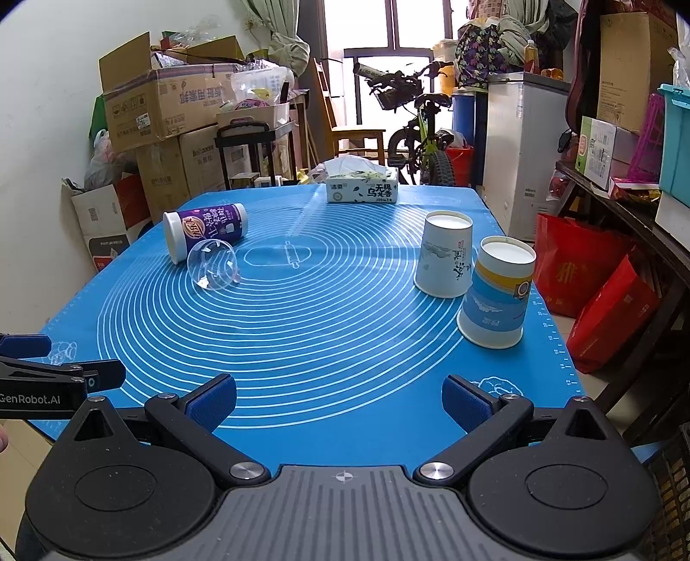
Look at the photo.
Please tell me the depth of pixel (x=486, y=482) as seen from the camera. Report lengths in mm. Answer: Around 50 millimeters
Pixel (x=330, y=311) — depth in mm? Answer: Around 339 millimeters
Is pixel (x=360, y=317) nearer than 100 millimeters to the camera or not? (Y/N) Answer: N
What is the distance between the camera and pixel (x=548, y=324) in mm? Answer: Around 297 millimeters
